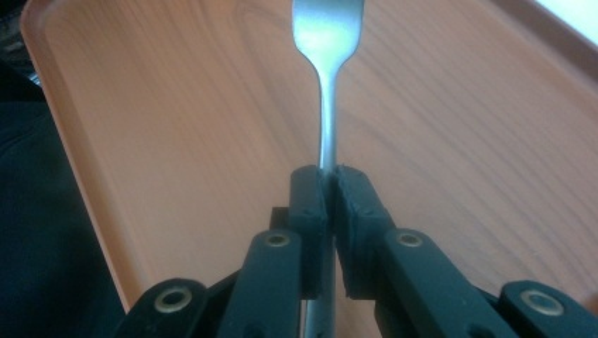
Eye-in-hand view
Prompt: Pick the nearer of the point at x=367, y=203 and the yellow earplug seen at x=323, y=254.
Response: There isn't a yellow earplug in this view.

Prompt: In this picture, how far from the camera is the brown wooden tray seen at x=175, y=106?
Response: Maybe 20.0 cm.

